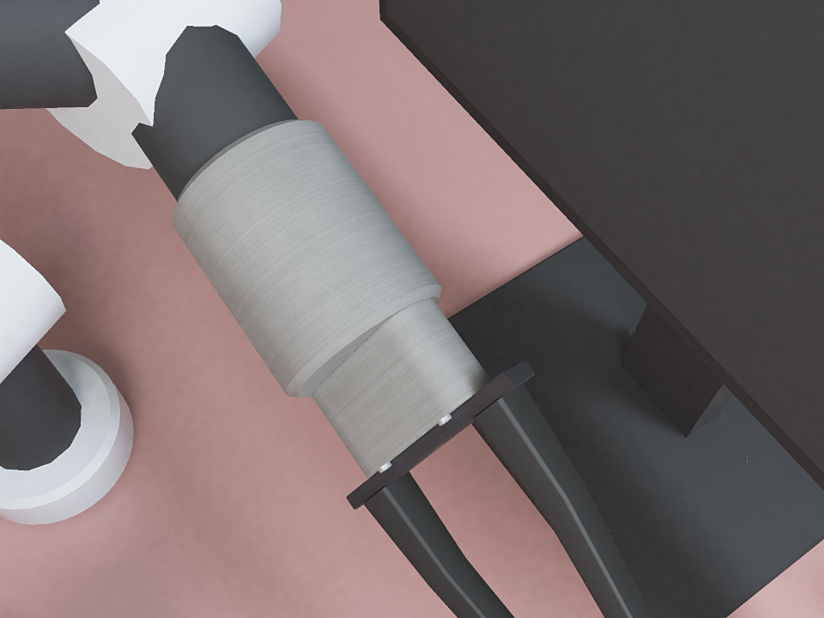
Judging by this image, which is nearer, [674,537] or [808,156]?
[808,156]

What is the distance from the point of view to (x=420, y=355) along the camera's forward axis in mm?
290

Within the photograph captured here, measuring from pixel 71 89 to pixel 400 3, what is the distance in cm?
24.5

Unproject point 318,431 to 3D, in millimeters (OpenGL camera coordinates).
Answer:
(-53, -70, -516)

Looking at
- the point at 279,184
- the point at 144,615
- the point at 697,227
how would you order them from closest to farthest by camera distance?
1. the point at 279,184
2. the point at 697,227
3. the point at 144,615

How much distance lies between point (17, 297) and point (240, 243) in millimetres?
137

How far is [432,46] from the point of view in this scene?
1.643 feet

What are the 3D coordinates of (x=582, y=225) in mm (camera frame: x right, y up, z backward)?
(86, 42, -460)

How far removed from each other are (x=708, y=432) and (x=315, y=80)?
1.183 feet

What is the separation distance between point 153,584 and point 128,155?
0.24 meters

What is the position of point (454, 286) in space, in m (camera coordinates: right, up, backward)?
(0.026, 0.014, -0.564)

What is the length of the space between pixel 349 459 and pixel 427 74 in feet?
0.97

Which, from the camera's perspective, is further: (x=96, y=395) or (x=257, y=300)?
(x=96, y=395)

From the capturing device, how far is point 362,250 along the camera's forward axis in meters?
0.29

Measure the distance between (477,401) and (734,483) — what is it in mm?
262

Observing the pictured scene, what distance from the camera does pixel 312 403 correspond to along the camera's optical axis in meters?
0.53

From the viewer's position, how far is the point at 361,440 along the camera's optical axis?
0.31 meters

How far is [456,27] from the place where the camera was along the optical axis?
466mm

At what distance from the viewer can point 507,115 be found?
467 mm

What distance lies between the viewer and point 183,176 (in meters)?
0.31

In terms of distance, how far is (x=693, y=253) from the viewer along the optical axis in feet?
1.27

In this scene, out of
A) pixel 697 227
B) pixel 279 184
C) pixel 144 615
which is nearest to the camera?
pixel 279 184

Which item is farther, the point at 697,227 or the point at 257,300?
the point at 697,227
